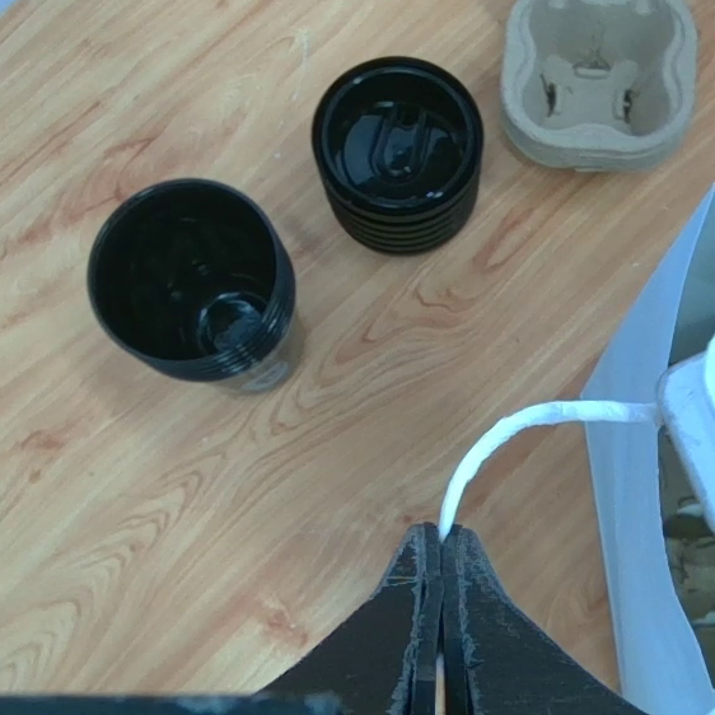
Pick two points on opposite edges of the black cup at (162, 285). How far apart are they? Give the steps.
True size: about 9.4 cm
Endpoints: (88, 285), (294, 285)
Size in pixels = 294 - 88 = 206 px
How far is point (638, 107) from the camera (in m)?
0.476
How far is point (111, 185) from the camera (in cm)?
51.3
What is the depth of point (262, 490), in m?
0.481
